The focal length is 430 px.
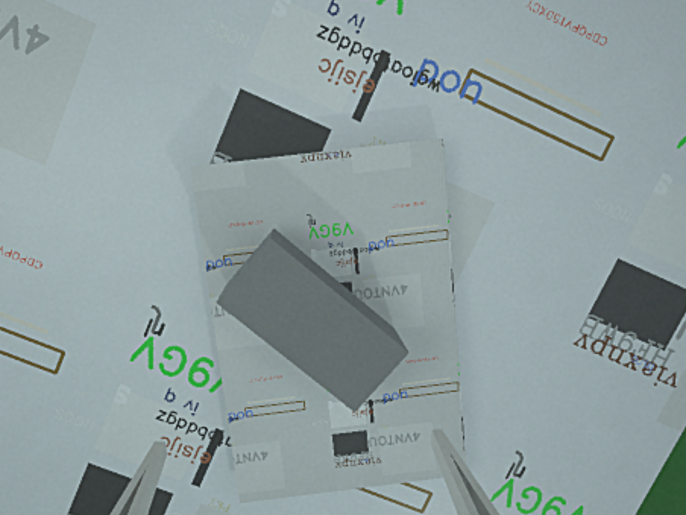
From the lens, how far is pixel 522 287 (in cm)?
23.4

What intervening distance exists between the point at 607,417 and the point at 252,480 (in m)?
0.196

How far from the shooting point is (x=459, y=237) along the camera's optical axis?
224 millimetres

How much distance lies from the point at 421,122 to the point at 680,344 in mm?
186

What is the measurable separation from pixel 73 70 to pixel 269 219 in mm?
117

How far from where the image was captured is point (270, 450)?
0.749 ft

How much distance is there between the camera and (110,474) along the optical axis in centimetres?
23.2

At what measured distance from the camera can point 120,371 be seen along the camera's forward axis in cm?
22.0

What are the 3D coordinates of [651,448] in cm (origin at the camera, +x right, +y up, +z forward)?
(17.0, -10.4, 26.3)

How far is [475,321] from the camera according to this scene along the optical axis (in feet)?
0.771

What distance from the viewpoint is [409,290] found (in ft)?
0.713

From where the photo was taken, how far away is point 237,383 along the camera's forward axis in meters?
0.218

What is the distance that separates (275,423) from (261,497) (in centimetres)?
4.2

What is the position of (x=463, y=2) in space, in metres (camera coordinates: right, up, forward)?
(0.057, 0.122, 0.199)

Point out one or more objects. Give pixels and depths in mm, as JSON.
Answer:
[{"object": "block", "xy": [313, 321], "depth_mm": 185}, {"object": "book", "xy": [380, 260], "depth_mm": 212}]
